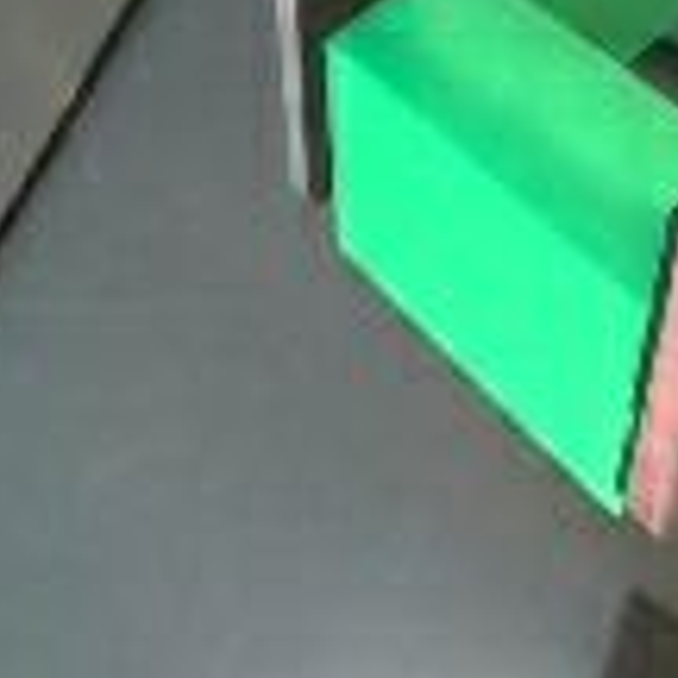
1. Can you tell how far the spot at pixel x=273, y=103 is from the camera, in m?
Somewhere near 0.395 m.
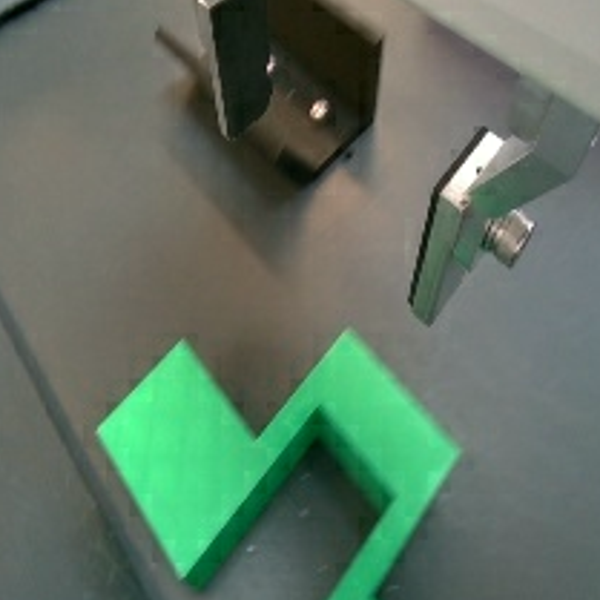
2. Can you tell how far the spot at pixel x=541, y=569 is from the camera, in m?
Somewhere near 0.188 m.
